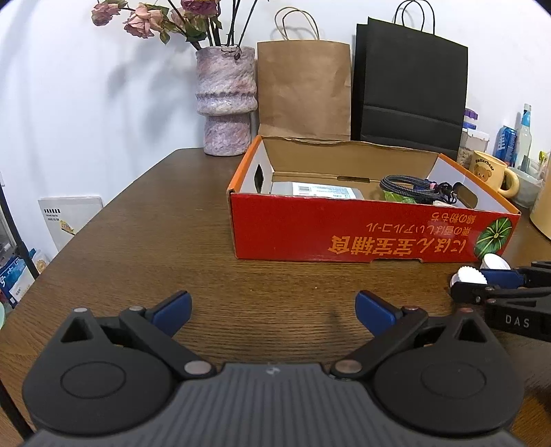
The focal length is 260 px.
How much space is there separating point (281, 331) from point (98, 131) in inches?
31.02

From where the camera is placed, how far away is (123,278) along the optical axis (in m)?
0.214

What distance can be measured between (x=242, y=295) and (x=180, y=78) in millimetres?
585

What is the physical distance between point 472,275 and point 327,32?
1.870ft

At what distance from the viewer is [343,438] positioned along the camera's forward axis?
0.116ft

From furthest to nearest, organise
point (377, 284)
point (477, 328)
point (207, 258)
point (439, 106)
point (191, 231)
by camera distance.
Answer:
1. point (439, 106)
2. point (191, 231)
3. point (207, 258)
4. point (377, 284)
5. point (477, 328)

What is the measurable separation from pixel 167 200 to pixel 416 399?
372 millimetres

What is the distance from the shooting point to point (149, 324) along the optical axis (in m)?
0.079

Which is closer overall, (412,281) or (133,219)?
(412,281)

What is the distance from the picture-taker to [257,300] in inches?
7.90

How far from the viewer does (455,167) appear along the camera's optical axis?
0.332m

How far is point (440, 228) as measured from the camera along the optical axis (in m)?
0.208

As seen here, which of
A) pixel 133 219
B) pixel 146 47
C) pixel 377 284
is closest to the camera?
pixel 377 284

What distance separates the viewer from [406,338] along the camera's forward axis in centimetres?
7.2

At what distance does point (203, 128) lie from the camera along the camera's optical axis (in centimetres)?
60.5

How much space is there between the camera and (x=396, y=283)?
21.4 centimetres

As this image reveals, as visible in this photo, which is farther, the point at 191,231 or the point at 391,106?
the point at 391,106

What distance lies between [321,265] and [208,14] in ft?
1.478

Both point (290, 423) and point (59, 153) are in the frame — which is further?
point (59, 153)

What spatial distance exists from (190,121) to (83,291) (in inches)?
20.76

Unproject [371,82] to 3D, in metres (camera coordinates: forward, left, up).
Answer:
(0.423, -0.192, 0.292)

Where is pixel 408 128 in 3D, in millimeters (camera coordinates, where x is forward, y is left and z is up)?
(459, -283, 213)

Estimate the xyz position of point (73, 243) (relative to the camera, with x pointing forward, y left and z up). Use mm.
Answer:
(256, 257, -18)
